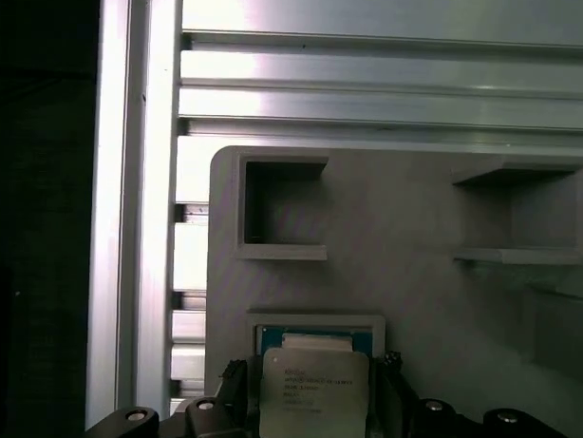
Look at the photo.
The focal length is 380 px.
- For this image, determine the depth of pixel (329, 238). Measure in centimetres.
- Around 16.7 centimetres.
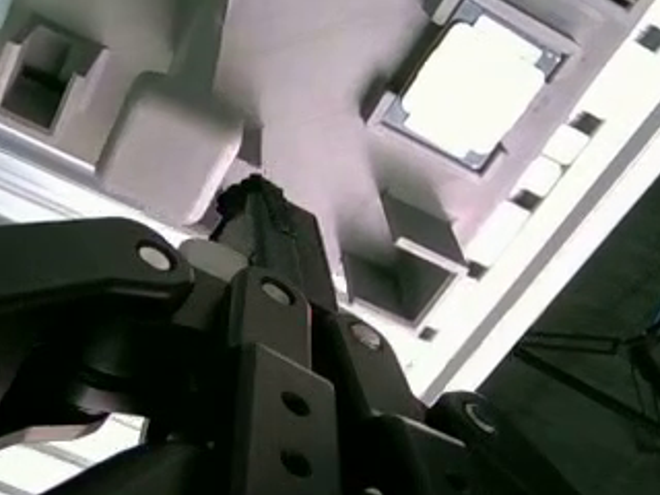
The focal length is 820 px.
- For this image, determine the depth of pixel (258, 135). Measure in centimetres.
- Around 33.7 centimetres.
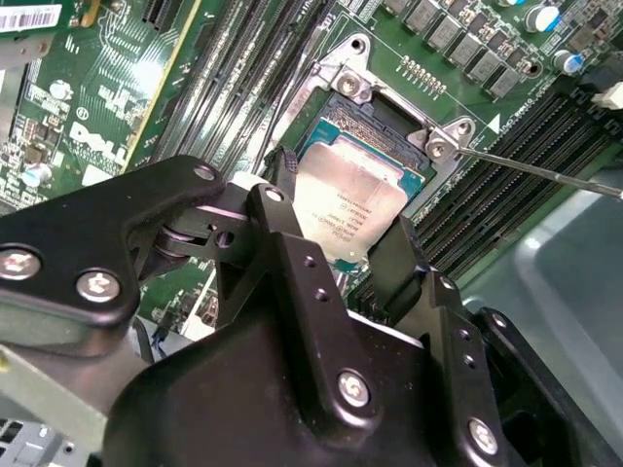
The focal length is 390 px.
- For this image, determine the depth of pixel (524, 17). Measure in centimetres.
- Around 13.9 centimetres.
